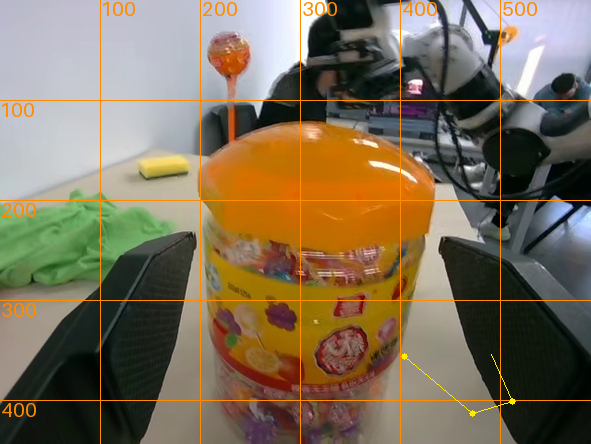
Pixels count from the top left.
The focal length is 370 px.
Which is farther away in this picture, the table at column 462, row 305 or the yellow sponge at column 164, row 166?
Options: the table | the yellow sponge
the yellow sponge
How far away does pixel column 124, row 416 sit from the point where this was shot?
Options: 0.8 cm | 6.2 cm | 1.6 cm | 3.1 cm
6.2 cm
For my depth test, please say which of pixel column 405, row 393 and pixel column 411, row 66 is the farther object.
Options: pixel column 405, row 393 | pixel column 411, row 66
pixel column 411, row 66
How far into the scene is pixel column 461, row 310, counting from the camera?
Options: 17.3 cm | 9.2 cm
9.2 cm
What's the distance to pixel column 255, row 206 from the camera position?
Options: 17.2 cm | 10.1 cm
17.2 cm
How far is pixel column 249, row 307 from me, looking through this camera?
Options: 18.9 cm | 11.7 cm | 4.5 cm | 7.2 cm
18.9 cm
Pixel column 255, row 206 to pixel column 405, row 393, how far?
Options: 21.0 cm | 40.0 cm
21.0 cm
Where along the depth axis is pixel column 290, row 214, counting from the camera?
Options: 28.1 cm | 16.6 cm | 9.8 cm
16.6 cm
